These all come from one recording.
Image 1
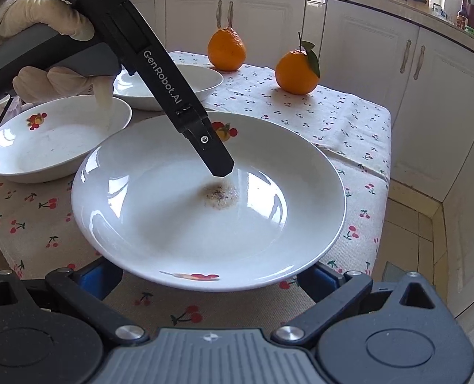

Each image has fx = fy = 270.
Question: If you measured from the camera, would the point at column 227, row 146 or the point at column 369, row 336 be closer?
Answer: the point at column 369, row 336

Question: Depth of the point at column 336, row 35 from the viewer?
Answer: 36 in

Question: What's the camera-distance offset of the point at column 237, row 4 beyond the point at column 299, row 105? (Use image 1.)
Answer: 23 in

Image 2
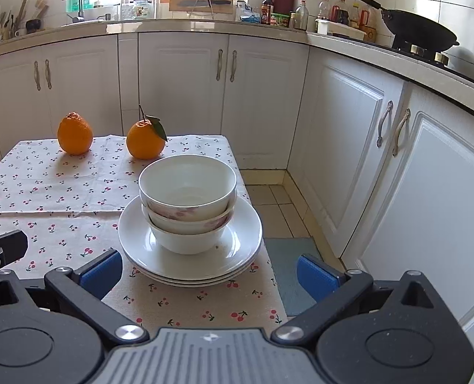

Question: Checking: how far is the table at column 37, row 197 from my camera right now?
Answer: 16 in

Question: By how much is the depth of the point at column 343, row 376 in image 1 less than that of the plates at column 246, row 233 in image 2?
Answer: 12 in

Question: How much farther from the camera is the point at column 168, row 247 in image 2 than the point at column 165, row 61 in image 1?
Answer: 7 in

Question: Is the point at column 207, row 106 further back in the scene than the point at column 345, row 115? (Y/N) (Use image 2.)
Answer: Y

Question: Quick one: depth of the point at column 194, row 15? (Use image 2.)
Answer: 49 in

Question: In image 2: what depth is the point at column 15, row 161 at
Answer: 19 in

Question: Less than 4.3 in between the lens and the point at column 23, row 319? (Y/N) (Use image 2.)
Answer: Y

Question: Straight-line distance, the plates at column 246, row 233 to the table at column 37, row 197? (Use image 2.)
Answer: 15 in

